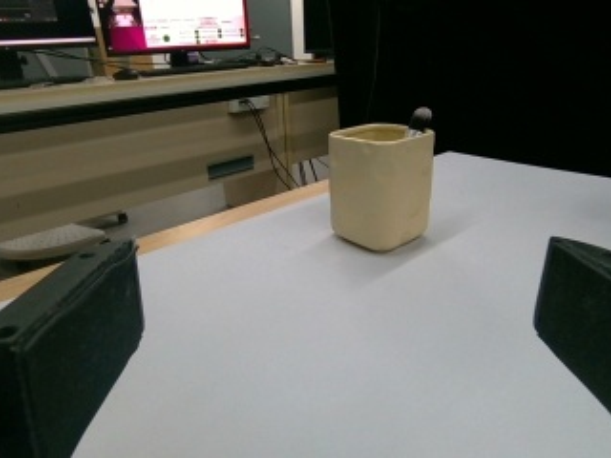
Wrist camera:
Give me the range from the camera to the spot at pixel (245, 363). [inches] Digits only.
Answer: 10.8
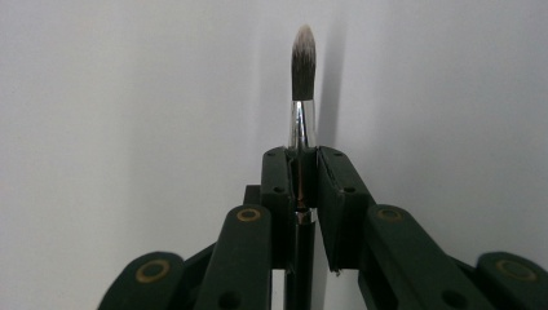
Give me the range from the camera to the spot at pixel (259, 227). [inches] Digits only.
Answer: 2.6
